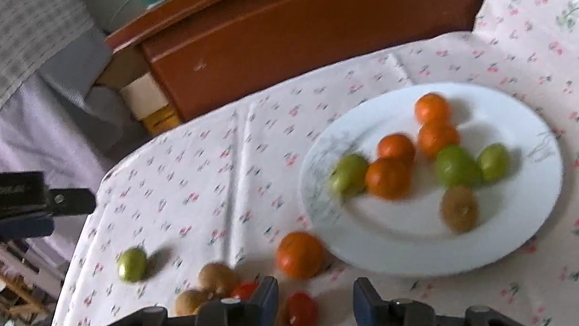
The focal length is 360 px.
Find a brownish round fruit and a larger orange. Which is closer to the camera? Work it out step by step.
Brownish round fruit: pixel (458, 209), depth ~ 20.3 cm
Larger orange: pixel (299, 255), depth ~ 22.7 cm
Compare the depths: 20.3 < 22.7
Answer: brownish round fruit
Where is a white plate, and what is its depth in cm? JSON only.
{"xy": [403, 237], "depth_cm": 22.5}
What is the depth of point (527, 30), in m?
0.29
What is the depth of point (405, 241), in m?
0.22
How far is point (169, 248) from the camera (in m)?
0.31
